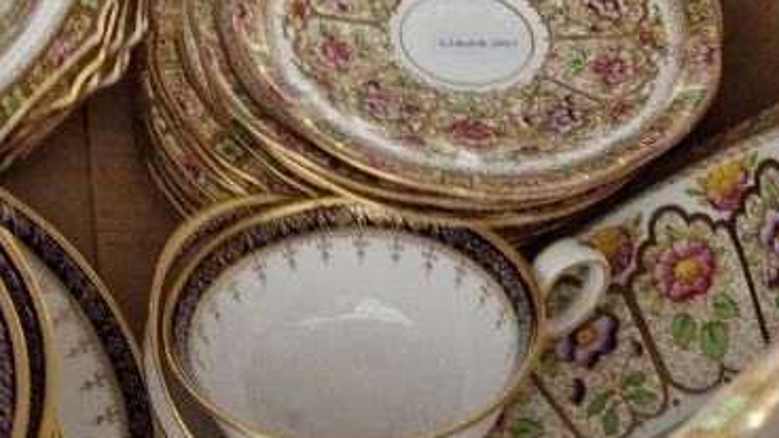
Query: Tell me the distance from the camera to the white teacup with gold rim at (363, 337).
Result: 0.521 m
